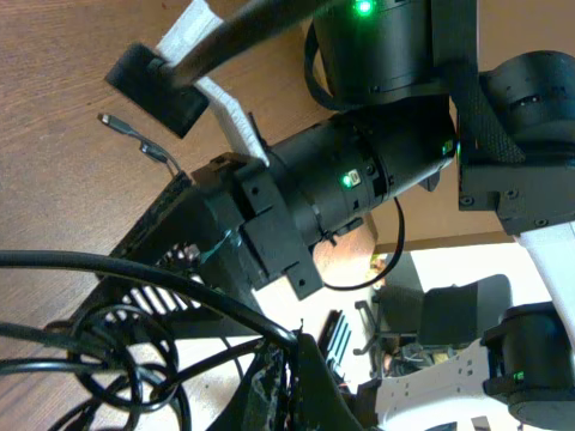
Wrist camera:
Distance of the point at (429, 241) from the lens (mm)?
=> roughly 984 millimetres
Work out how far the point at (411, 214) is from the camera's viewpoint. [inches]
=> roughly 38.3 inches
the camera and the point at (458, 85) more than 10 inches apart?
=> no
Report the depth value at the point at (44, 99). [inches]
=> roughly 14.0 inches
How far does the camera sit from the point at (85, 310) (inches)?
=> roughly 6.3 inches
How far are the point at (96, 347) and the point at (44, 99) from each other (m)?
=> roughly 0.286 metres
